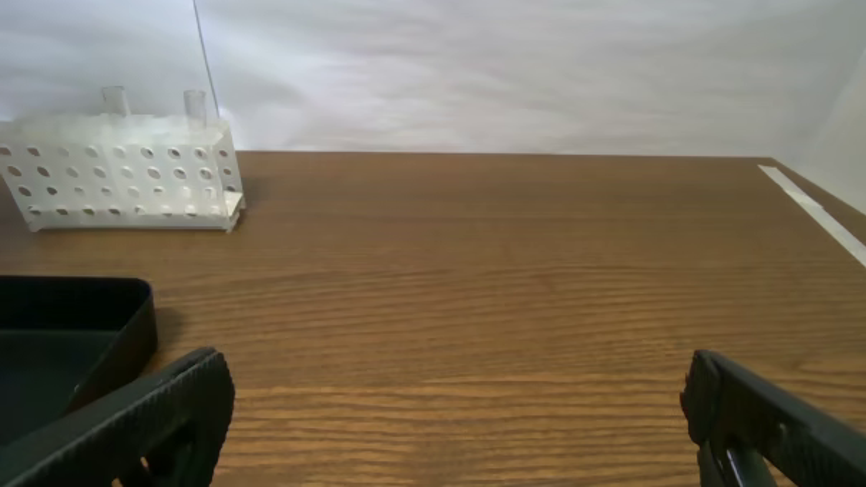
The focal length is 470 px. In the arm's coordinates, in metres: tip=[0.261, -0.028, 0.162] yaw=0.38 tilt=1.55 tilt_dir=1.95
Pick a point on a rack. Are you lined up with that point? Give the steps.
Rack: pixel (124, 172)
Going straight down, the gripper lands: below the picture
Error right in the picture: about -0.294 m
Error up in the picture: about 0.308 m
Picture right, in the arm's axes = (cos(yaw), sin(yaw)) = (cos(0.38), sin(0.38)) = (0.929, 0.371)
Picture up, in the arm's axes = (-sin(yaw), cos(yaw)) = (-0.371, 0.929)
Move = error right * picture right + error up * picture up = -0.294 * (0.929, 0.371) + 0.308 * (-0.371, 0.929) = (-0.387, 0.177) m
Target = tip + move = (0.261, -0.028) + (-0.387, 0.177) = (-0.126, 0.149) m
Length of the move = sqrt((-0.387)^2 + 0.177^2) = 0.426 m
Lined up (within 0.02 m)? 0.426 >= 0.02, so no
